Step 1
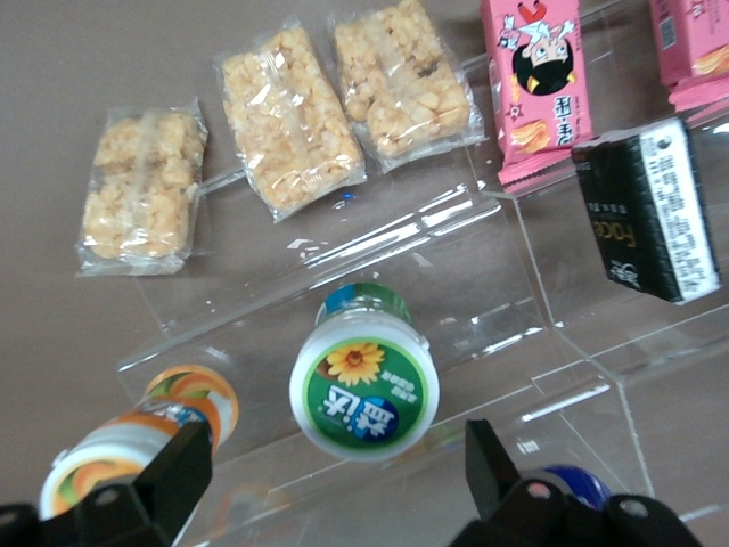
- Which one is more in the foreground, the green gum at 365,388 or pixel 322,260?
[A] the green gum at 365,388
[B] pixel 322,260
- [A] the green gum at 365,388
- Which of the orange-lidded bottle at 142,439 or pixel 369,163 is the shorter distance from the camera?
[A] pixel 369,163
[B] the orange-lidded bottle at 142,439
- [B] the orange-lidded bottle at 142,439
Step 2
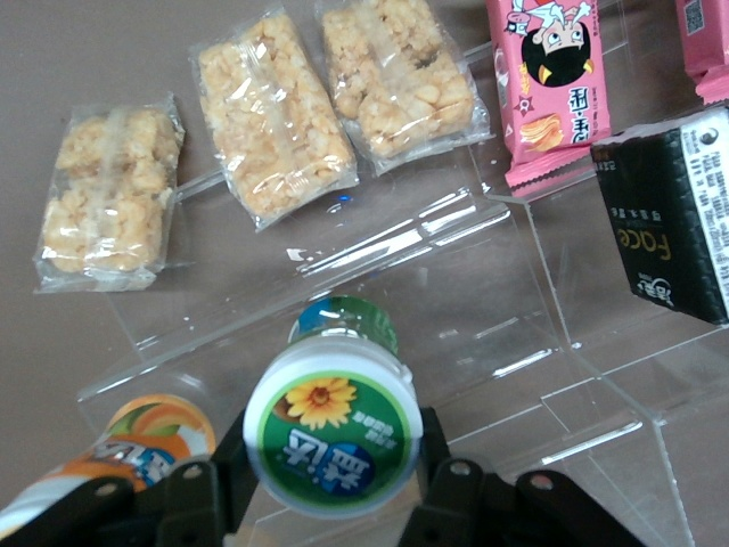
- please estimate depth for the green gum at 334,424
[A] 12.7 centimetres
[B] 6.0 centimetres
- [A] 12.7 centimetres
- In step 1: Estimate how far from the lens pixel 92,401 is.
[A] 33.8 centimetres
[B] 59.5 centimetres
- [A] 33.8 centimetres
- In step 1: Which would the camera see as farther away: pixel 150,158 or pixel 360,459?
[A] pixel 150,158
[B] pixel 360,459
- [A] pixel 150,158
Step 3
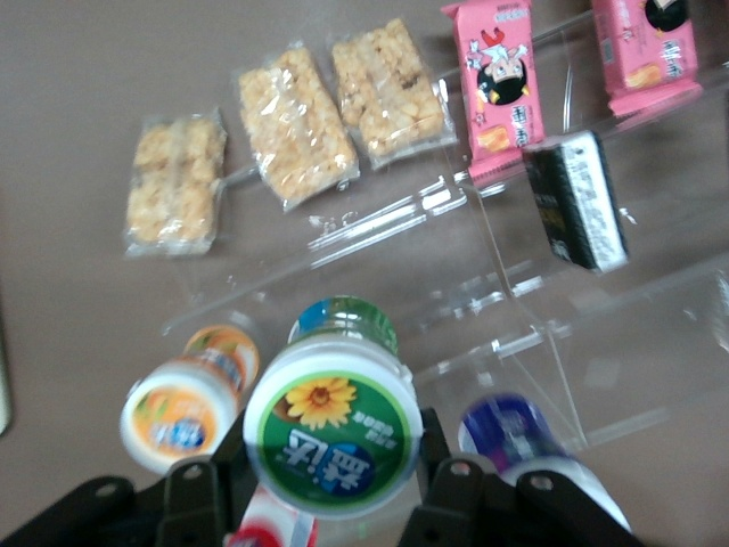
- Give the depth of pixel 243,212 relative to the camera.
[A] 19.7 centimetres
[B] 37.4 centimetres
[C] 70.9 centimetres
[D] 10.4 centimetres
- [B] 37.4 centimetres
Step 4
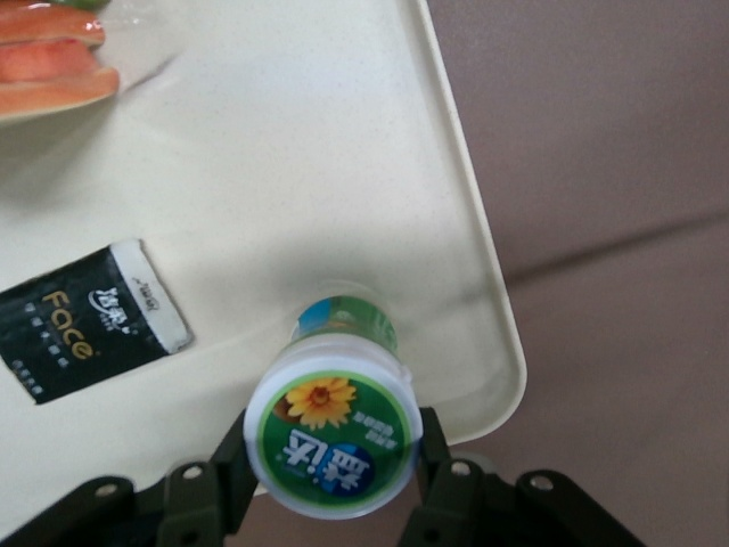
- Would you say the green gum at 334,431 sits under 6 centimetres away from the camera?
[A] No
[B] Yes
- [A] No
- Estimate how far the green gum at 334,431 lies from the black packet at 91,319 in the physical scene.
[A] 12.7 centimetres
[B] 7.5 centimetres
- [A] 12.7 centimetres
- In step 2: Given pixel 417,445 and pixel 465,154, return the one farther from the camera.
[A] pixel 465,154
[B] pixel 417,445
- [A] pixel 465,154
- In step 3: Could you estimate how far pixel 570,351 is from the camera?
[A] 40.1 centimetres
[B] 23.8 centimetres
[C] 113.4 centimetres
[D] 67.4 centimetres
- [A] 40.1 centimetres
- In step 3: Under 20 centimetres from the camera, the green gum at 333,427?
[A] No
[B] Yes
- [B] Yes
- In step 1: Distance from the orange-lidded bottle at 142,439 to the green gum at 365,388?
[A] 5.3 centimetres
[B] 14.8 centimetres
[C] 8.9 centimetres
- [C] 8.9 centimetres
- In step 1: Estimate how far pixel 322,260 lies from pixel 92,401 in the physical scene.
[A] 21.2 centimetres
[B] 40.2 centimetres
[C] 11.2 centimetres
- [A] 21.2 centimetres
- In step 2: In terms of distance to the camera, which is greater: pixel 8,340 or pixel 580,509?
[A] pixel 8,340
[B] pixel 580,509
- [A] pixel 8,340
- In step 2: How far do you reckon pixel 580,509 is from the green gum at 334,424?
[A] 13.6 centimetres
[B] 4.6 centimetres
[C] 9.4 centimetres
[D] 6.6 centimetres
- [D] 6.6 centimetres
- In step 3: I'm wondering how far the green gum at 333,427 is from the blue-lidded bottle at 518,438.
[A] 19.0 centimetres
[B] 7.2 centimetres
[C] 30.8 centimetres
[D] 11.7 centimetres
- [D] 11.7 centimetres
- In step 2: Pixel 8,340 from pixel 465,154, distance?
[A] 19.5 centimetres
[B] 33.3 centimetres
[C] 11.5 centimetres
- [B] 33.3 centimetres
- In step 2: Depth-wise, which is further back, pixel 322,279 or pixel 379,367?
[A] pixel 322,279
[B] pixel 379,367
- [A] pixel 322,279
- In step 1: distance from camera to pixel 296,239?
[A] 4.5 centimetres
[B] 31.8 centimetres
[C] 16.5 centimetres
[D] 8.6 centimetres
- [B] 31.8 centimetres
